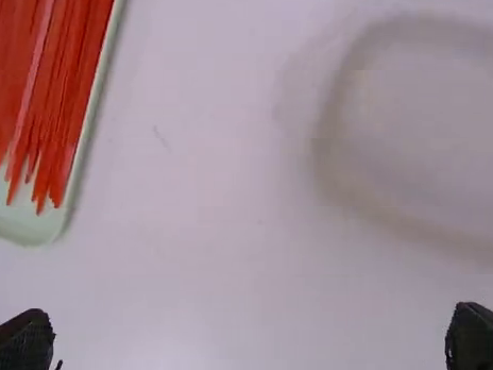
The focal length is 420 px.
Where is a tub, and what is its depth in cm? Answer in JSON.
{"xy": [449, 140], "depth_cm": 27.6}
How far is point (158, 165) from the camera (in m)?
0.32
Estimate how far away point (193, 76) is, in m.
0.30
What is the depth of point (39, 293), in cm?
34.5
